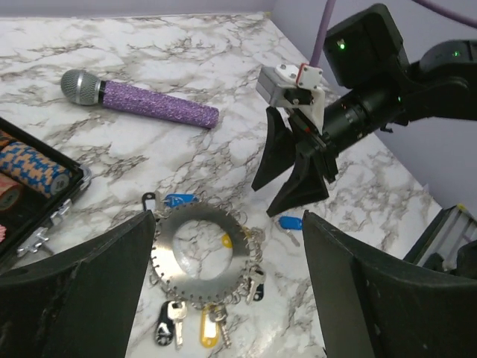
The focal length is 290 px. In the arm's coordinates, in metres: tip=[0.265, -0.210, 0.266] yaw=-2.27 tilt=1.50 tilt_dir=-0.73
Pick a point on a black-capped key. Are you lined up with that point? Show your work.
Black-capped key: pixel (165, 332)
Where the gripper would land if lowered vertically: (151, 313)
Error right in the picture: about 0.019 m
Error up in the picture: about -0.018 m
Picture right, in the arm's axes = (cos(yaw), sin(yaw)) = (cos(-2.27), sin(-2.27)) = (-0.644, -0.765)
Picture up, in the arm's axes = (-sin(yaw), cos(yaw)) = (0.765, -0.644)
Move = error right * picture right + error up * picture up = 0.019 * (-0.644, -0.765) + (-0.018) * (0.765, -0.644) = (-0.026, -0.003) m
Goal = tip + move = (0.265, -0.210) + (-0.026, -0.003) = (0.239, -0.213) m
Length of the move = sqrt((-0.026)^2 + (-0.003)^2) = 0.026 m
Lined up (within 0.02 m)? 0.026 >= 0.02, so no
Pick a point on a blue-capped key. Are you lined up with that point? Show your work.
Blue-capped key: pixel (173, 201)
Where the gripper would land if lowered vertically: (151, 313)
Error right in the picture: about 0.005 m
Error up in the picture: about 0.149 m
Picture right, in the arm's axes = (cos(yaw), sin(yaw)) = (cos(-2.27), sin(-2.27)) = (-0.644, -0.765)
Picture up, in the arm's axes = (-sin(yaw), cos(yaw)) = (0.765, -0.644)
Move = error right * picture right + error up * picture up = 0.005 * (-0.644, -0.765) + 0.149 * (0.765, -0.644) = (0.111, -0.100) m
Goal = tip + move = (0.265, -0.210) + (0.111, -0.100) = (0.376, -0.310) m
Length of the move = sqrt(0.111^2 + (-0.100)^2) = 0.149 m
Lined up (within 0.02 m)? 0.149 >= 0.02, so no
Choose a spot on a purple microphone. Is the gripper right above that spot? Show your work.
Purple microphone: pixel (82, 87)
Where the gripper would land if lowered vertically: (151, 313)
Error right in the picture: about -0.153 m
Error up in the picture: about 0.279 m
Picture right, in the arm's axes = (cos(yaw), sin(yaw)) = (cos(-2.27), sin(-2.27)) = (-0.644, -0.765)
Picture up, in the arm's axes = (-sin(yaw), cos(yaw)) = (0.765, -0.644)
Move = error right * picture right + error up * picture up = -0.153 * (-0.644, -0.765) + 0.279 * (0.765, -0.644) = (0.312, -0.063) m
Goal = tip + move = (0.265, -0.210) + (0.312, -0.063) = (0.577, -0.273) m
Length of the move = sqrt(0.312^2 + (-0.063)^2) = 0.318 m
Lined up (within 0.02 m)? 0.318 >= 0.02, so no
